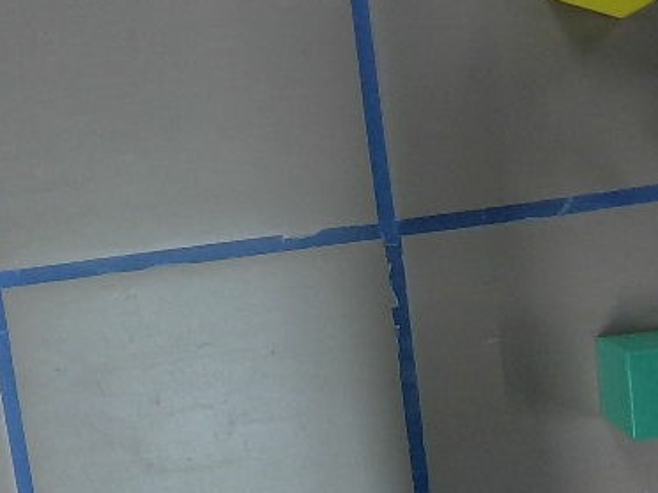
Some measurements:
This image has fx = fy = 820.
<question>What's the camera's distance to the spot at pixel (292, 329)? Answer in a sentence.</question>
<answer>The range from the camera to the spot at pixel (292, 329) is 49.1 centimetres.</answer>
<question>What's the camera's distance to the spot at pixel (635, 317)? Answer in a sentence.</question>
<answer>The range from the camera to the spot at pixel (635, 317) is 49.2 centimetres.</answer>
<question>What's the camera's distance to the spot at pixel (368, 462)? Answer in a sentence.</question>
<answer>The range from the camera to the spot at pixel (368, 462) is 49.7 centimetres.</answer>
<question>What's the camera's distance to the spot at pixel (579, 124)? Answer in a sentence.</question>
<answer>The range from the camera to the spot at pixel (579, 124) is 48.4 centimetres.</answer>
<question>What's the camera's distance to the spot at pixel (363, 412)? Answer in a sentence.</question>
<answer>The range from the camera to the spot at pixel (363, 412) is 49.5 centimetres.</answer>
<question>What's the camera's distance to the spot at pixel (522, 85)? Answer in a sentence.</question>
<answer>The range from the camera to the spot at pixel (522, 85) is 48.3 centimetres.</answer>
